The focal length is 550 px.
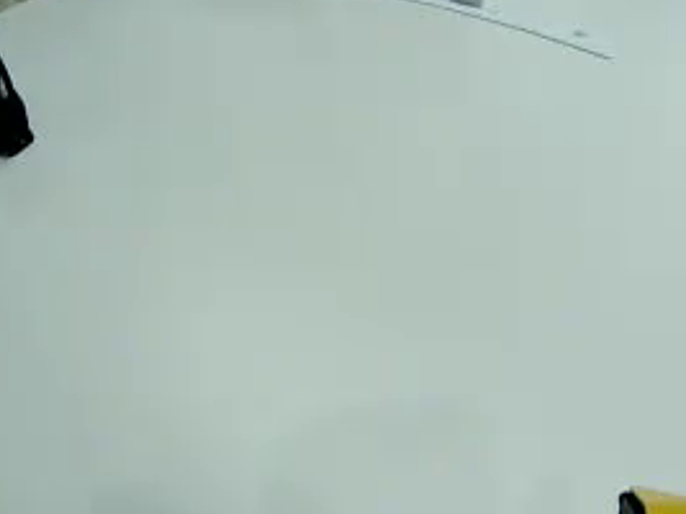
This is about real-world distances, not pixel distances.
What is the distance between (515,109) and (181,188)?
25.2 cm

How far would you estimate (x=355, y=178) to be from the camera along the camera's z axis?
1.067 ft

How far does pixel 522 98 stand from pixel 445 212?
163 mm

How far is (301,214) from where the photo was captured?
0.301m

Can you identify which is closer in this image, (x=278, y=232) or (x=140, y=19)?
(x=278, y=232)

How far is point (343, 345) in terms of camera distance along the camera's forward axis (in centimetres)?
24.0

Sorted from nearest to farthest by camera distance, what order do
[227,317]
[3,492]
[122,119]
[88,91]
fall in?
[3,492] < [227,317] < [122,119] < [88,91]

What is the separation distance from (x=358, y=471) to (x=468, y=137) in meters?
0.244

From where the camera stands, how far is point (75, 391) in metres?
0.215

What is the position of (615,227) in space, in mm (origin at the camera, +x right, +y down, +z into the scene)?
(165, -17, 301)

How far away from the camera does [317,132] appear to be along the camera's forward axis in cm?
36.1

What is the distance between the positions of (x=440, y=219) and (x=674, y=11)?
0.652 metres

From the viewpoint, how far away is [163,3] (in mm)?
571

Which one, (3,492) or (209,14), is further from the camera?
(209,14)

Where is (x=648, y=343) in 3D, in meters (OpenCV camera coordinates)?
(0.154, 0.043, 0.241)

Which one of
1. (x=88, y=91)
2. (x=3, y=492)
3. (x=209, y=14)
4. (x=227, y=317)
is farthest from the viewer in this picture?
(x=209, y=14)

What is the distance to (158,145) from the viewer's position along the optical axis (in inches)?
13.80

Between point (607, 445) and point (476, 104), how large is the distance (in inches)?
10.74

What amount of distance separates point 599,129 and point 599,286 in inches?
6.64

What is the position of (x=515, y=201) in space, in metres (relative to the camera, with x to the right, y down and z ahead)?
(0.103, -0.032, 0.314)

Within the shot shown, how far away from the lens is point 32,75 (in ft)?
1.463

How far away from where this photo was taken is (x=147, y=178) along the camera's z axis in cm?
32.4

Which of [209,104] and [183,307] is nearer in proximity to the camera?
[183,307]
